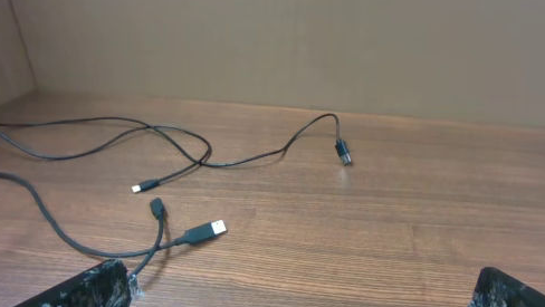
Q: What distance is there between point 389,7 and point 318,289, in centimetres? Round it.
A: 42
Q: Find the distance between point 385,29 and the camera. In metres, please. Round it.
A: 0.54
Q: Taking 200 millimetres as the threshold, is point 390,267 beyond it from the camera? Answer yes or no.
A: Yes.
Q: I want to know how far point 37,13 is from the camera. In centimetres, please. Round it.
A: 63
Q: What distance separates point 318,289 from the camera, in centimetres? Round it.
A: 30
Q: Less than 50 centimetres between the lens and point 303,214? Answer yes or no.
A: Yes.
